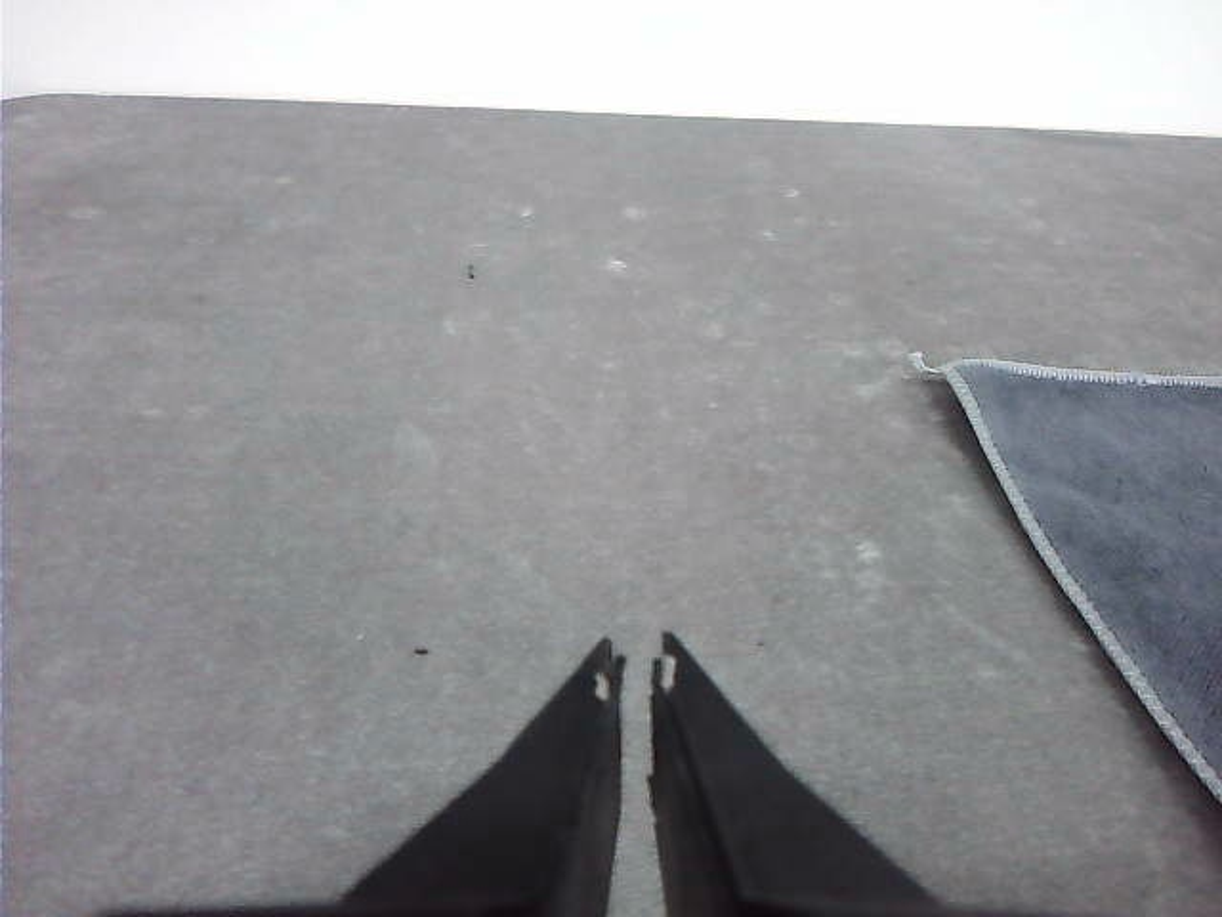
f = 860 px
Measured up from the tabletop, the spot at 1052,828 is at 0.0 cm.
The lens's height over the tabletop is 20.5 cm.
